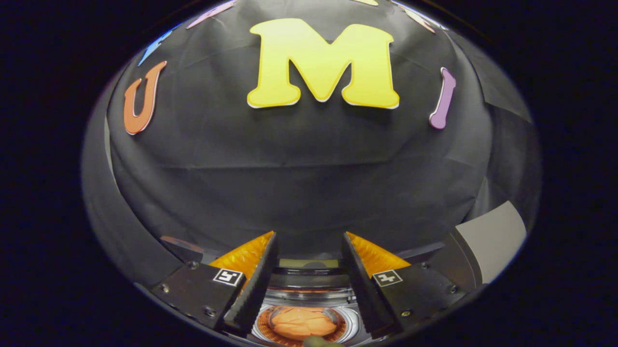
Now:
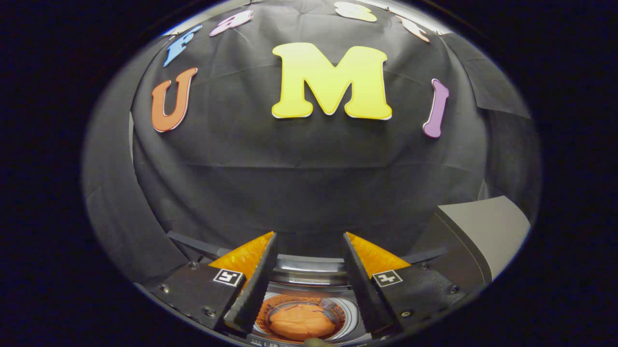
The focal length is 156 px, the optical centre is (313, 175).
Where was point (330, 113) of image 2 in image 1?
[323, 99]
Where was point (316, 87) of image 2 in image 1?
[305, 68]
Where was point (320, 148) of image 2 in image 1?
[309, 136]
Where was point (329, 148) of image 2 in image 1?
[319, 135]
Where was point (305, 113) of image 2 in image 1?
[291, 100]
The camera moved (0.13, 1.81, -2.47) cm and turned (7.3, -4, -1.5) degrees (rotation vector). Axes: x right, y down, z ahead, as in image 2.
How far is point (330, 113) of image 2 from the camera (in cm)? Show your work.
In image 1: (323, 99)
Lens distortion: too large to triangulate
Depth by eye ≈ 35.0 cm
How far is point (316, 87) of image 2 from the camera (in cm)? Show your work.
In image 1: (305, 68)
Lens distortion: too large to triangulate
Depth by eye ≈ 31.9 cm
